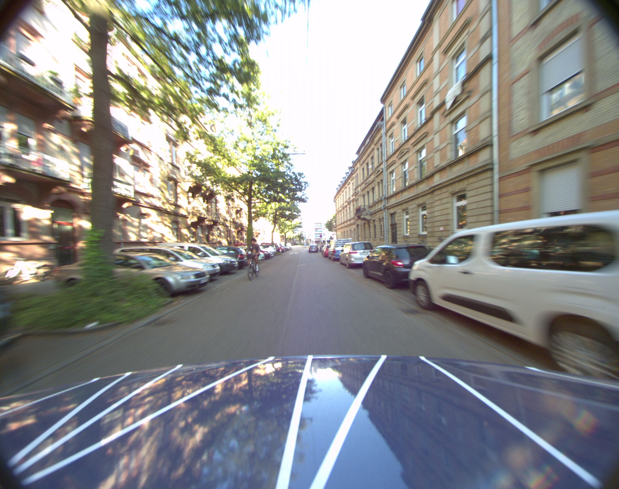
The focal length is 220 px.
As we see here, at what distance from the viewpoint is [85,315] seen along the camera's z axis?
4.42 metres

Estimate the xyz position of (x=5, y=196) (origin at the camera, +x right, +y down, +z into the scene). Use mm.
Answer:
(-12451, -2038, 8864)

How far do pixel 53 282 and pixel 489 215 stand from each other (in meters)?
15.8

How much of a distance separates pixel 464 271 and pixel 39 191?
16227mm

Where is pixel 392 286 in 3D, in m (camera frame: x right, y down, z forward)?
(2.59, 1.27, 6.93)

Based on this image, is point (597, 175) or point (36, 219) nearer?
point (597, 175)

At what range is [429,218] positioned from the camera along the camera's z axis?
45.1ft

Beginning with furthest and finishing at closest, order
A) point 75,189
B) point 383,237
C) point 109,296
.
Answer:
point 383,237, point 75,189, point 109,296

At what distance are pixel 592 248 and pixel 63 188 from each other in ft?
53.6

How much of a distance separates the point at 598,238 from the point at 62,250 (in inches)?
691

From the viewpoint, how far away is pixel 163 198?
18.4m

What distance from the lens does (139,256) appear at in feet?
24.9

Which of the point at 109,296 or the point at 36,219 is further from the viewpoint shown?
the point at 36,219

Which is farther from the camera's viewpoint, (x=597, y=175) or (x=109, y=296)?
(x=597, y=175)

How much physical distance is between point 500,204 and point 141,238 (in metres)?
21.4

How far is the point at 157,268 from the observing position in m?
7.06

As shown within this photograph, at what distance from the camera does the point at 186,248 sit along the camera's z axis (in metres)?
11.7

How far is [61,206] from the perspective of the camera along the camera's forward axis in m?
10.9

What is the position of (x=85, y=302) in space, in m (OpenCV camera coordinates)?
(-4.93, 1.22, 4.76)

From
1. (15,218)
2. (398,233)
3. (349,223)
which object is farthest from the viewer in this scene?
(349,223)

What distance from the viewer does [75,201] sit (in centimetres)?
1142

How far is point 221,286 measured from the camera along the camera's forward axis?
9362 millimetres

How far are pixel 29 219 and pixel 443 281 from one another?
15907 mm
